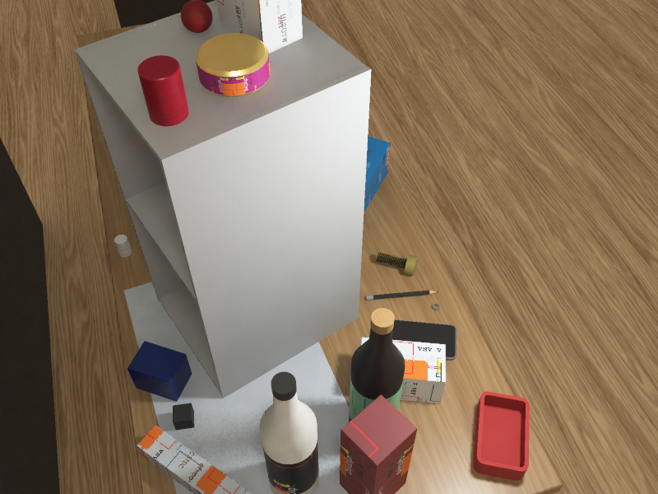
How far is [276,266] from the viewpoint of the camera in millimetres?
977

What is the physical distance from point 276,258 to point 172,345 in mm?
346

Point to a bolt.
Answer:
[399,262]

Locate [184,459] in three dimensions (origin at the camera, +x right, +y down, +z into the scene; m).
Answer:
(-0.218, 0.319, 1.029)

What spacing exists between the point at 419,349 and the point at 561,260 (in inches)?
48.27

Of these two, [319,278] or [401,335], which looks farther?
[401,335]

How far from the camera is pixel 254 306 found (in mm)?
1011

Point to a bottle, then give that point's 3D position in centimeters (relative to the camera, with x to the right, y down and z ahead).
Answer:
[377,365], at (6.5, 16.0, 92.2)

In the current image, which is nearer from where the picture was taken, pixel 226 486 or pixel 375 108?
pixel 226 486

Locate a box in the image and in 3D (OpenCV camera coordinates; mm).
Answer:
(159, 370), at (-270, 198, 1092)

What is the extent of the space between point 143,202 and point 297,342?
1.131 feet

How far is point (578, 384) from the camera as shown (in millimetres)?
1891

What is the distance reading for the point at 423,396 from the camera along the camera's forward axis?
1.112 metres

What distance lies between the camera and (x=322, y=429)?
109.7cm

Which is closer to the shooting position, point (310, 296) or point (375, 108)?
point (310, 296)

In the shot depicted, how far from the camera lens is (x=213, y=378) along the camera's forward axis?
114.9 cm

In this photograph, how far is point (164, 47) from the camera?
85.9cm

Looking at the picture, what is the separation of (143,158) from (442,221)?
142.4 cm

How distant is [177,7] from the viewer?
254.0 centimetres

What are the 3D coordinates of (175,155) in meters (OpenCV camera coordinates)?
(-0.164, -0.098, 0.732)

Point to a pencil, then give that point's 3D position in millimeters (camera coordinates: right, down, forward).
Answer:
[399,295], at (130, 89, 1258)
